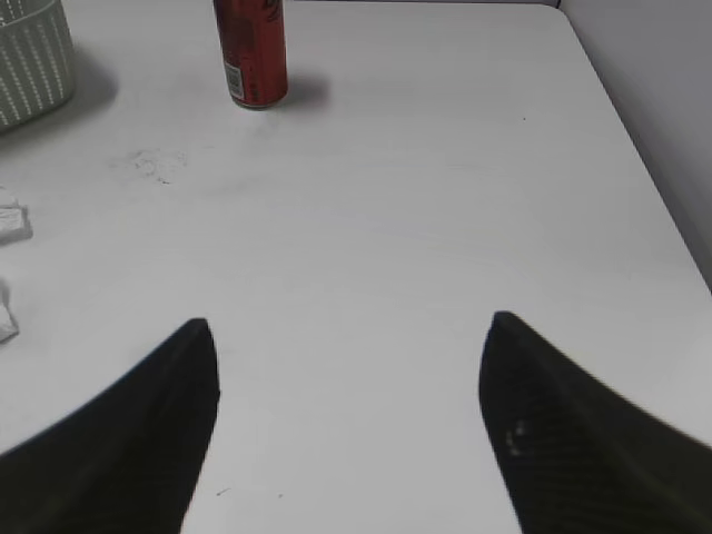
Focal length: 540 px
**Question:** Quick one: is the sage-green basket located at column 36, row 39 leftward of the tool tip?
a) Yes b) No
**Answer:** a

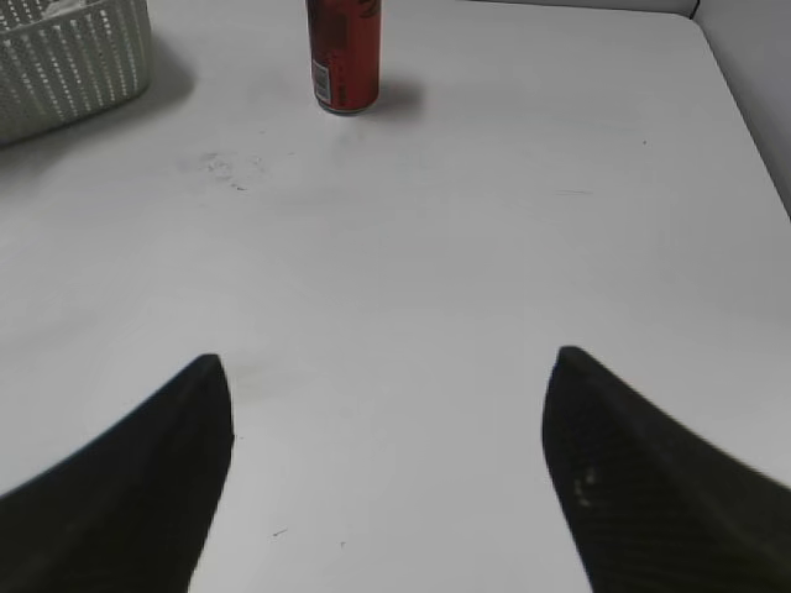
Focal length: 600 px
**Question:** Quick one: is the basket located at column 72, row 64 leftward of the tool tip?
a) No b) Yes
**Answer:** b

